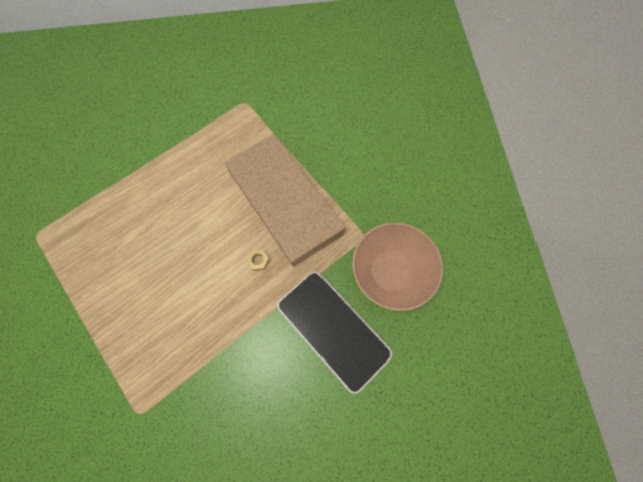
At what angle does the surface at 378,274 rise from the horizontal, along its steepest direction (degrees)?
1°
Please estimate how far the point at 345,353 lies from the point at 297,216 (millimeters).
185 millimeters
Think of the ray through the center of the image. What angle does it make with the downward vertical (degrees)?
18°
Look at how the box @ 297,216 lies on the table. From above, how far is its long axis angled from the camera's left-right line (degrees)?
56°
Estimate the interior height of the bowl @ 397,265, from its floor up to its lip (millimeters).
34 millimeters
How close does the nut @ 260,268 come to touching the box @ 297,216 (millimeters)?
21 millimeters
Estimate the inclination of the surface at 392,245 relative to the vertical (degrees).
46°
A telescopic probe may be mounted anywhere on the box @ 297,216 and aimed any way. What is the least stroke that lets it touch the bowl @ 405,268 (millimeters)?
27 millimeters
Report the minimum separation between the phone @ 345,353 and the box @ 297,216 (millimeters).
20 millimeters
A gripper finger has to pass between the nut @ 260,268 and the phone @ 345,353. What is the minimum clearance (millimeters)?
45 millimeters
